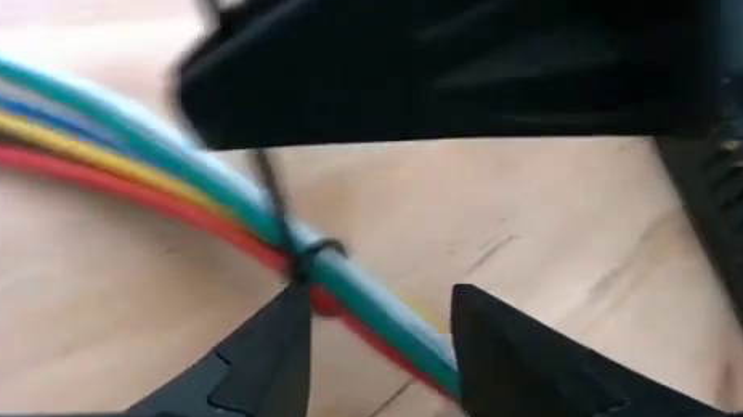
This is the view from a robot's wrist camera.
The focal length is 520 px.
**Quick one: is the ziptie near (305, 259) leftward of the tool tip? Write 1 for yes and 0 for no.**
1

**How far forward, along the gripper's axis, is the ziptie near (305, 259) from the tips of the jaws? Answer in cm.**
3.8

